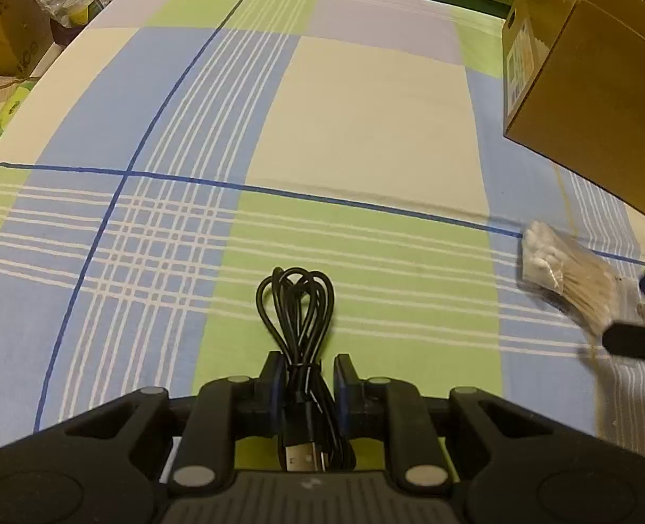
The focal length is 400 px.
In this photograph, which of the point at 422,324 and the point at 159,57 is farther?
the point at 159,57

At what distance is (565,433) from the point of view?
66 mm

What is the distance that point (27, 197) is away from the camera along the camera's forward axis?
197mm

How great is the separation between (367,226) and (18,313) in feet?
0.65

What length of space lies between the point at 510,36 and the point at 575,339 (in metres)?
0.30

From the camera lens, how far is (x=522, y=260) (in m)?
0.21

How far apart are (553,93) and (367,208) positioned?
0.16 metres

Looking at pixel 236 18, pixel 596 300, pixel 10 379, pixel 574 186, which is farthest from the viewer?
pixel 236 18

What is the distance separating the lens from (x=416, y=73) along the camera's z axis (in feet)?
0.95

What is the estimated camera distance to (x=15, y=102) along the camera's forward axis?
482 mm

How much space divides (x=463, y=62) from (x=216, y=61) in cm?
21.5

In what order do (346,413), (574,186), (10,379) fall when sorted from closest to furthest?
(346,413) → (10,379) → (574,186)

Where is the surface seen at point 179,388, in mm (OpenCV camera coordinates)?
(-63, 56, 161)

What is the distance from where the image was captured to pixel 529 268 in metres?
0.20

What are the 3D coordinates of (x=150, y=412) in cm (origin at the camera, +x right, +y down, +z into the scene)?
(-3.9, 3.5, 8.1)

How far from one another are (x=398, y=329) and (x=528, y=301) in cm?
8.4

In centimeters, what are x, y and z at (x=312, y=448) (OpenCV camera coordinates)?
(-0.3, 6.8, 13.3)

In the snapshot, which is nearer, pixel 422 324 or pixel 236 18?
pixel 422 324

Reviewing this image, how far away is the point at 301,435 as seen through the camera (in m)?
0.14

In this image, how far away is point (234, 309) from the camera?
0.18m

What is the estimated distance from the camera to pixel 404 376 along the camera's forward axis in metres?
0.18

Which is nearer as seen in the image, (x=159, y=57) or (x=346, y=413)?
(x=346, y=413)

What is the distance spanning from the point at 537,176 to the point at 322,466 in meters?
0.24
